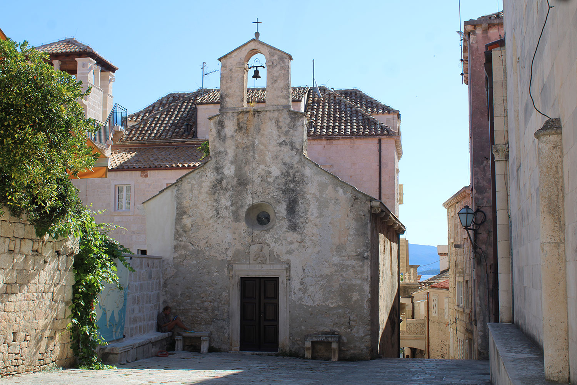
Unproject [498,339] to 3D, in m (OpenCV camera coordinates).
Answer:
(2.84, 1.99, 7.57)

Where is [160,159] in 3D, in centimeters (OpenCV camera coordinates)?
(-540, -140, 2353)

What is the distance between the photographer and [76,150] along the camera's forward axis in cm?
935

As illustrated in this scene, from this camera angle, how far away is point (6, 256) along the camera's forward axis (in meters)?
8.52

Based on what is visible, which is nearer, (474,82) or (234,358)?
(234,358)

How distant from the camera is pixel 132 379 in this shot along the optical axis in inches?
345

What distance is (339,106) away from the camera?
85.9 ft

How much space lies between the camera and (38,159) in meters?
8.52

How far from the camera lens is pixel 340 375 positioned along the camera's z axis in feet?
33.8

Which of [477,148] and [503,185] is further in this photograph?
[477,148]

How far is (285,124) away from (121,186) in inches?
442

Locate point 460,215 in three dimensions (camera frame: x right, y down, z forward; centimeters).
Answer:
(478, 64, 1552)

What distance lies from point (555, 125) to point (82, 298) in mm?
8608

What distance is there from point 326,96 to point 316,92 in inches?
35.3

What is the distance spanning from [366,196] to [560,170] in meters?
8.85

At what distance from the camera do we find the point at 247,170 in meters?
14.4

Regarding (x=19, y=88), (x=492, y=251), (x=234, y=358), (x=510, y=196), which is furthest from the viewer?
(x=492, y=251)

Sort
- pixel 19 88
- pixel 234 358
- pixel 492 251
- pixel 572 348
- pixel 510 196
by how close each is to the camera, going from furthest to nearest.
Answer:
1. pixel 492 251
2. pixel 234 358
3. pixel 510 196
4. pixel 19 88
5. pixel 572 348

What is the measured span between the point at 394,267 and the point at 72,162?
12.7m

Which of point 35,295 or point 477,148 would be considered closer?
point 35,295

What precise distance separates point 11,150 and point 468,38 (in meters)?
14.7

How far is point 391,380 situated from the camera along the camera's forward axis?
938cm

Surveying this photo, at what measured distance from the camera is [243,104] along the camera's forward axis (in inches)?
585
